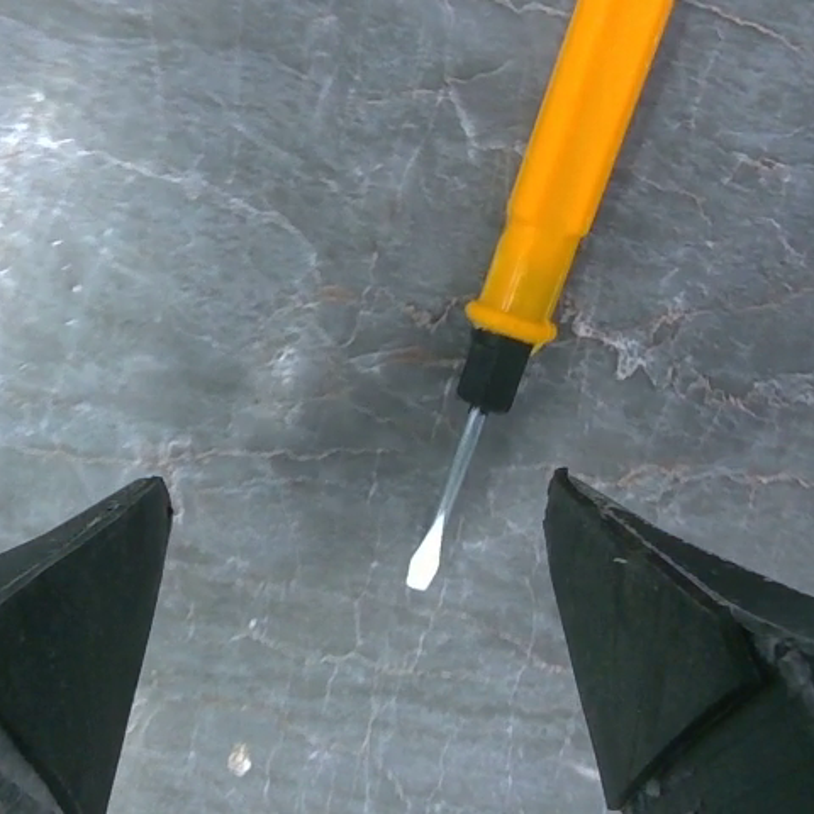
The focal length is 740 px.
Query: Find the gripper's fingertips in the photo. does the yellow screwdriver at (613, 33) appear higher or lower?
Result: Higher
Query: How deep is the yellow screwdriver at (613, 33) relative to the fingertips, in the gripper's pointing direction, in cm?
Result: 6 centimetres
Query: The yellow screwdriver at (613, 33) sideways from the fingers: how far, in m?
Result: Right 0.05 metres
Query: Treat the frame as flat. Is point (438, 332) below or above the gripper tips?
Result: Above
